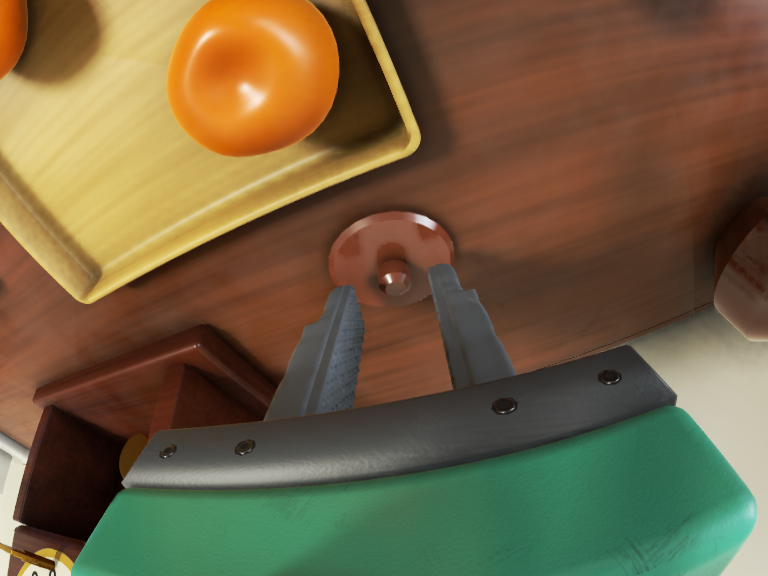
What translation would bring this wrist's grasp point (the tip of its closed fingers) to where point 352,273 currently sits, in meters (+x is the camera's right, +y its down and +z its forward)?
(-0.022, -0.012, 0.017)

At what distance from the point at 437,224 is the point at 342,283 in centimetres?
5.9

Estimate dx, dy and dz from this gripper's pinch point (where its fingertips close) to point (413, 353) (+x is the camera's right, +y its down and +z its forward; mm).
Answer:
(15, 40, 84)

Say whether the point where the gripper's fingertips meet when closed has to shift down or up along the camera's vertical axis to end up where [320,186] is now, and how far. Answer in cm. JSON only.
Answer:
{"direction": "up", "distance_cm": 4.3}

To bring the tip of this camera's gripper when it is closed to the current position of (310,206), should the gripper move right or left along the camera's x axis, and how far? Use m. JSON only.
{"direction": "left", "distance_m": 0.040}

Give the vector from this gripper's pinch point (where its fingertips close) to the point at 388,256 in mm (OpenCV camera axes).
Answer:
(-3, -21, 11)

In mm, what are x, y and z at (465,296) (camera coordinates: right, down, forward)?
(29, 3, 138)

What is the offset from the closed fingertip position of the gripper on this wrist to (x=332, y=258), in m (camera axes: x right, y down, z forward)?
(-0.031, -0.020, 0.010)

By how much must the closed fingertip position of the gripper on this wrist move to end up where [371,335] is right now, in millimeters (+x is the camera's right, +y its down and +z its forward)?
(-13, 25, 66)

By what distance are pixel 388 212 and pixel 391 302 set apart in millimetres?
59

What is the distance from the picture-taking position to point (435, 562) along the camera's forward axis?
40mm

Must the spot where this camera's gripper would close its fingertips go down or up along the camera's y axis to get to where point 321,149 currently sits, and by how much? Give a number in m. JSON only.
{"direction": "up", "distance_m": 0.062}

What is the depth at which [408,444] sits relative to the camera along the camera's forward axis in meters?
0.063

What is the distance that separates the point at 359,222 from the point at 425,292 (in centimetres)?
5.9

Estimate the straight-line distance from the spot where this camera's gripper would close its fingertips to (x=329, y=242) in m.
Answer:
0.044

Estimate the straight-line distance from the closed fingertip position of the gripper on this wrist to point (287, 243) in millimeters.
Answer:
61

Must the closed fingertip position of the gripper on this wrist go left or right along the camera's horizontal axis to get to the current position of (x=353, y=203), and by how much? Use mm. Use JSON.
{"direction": "left", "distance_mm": 20}

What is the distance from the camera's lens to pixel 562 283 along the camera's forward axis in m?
0.231

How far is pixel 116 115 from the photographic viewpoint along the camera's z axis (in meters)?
0.130

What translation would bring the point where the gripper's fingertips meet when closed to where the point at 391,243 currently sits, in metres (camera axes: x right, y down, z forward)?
(-0.002, -0.027, 0.005)
